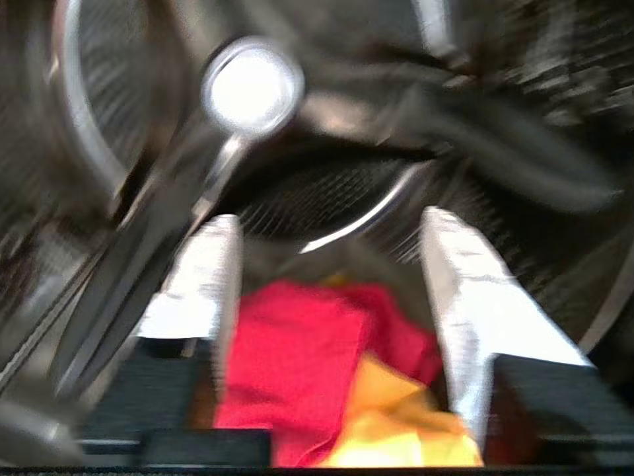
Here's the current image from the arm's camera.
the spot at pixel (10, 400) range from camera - 28.5 cm.
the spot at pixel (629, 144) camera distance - 21.8 cm.
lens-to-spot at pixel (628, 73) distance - 21.6 cm.
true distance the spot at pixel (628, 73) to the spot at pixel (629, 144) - 3.5 cm.
